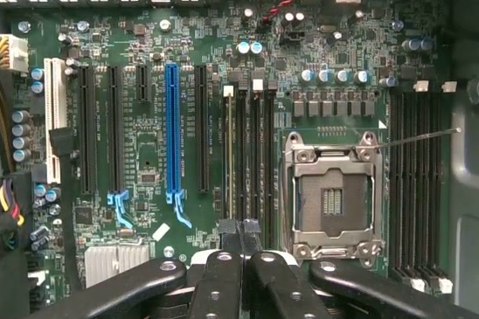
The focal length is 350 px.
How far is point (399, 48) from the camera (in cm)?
25.5
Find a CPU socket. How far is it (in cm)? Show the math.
Pixel: (333, 183)
Edge pixels: (282, 199), (382, 199)
Size in pixels = 382 − 282 = 100 px
Real size ≈ 7.6 cm
Depth = focal length × real size ÷ size in pixels = 350 × 7.6 ÷ 100 = 26.6 cm
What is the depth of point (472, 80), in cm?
23.9
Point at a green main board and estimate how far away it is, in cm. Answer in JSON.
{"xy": [203, 36], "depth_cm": 25.0}
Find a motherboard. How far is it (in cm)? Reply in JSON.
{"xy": [208, 115], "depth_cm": 25.2}
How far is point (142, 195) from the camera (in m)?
0.253
